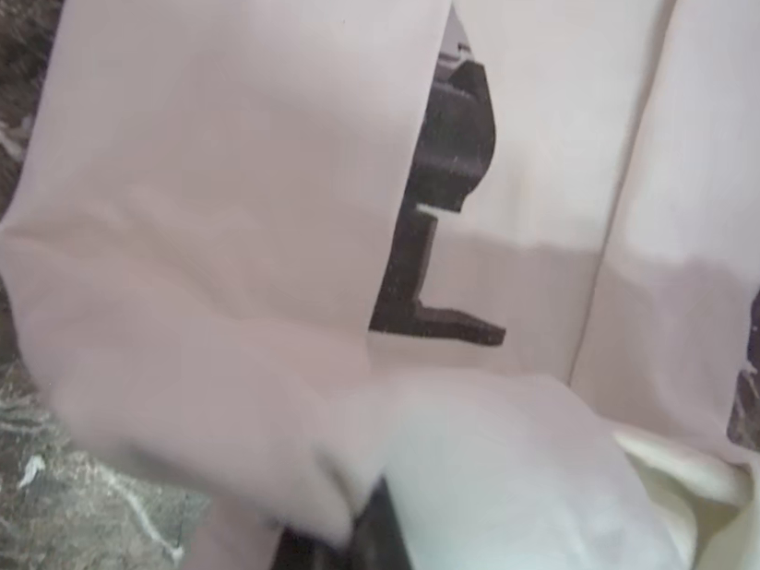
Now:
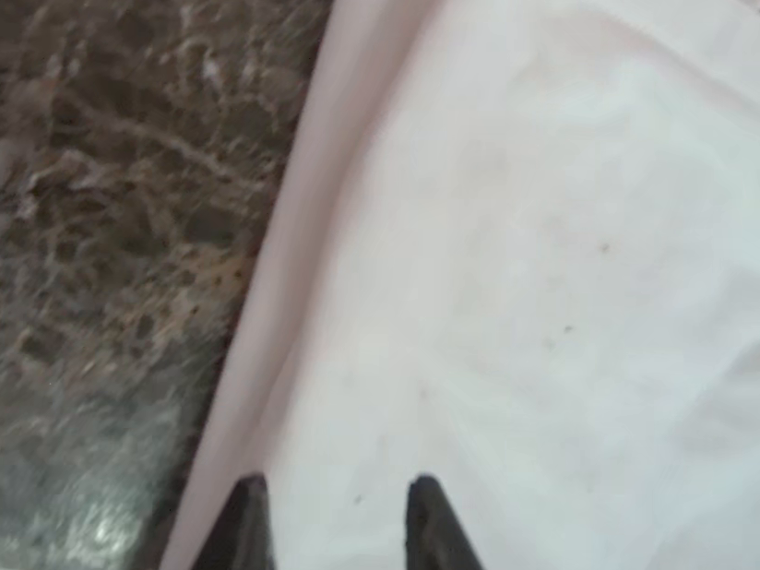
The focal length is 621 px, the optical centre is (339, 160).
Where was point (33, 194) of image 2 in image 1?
out of view
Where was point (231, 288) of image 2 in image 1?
out of view
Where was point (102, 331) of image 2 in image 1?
out of view
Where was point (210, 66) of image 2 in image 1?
out of view
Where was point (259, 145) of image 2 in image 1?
out of view
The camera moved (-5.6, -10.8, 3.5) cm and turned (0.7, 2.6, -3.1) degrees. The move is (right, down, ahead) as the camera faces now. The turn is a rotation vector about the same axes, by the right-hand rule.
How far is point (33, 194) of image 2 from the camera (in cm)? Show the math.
Same point in image 1: out of view, so can't triangulate
Estimated depth ≈ 13.4 cm
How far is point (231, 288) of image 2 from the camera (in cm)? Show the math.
Same point in image 1: out of view, so can't triangulate
Estimated depth ≈ 14.9 cm
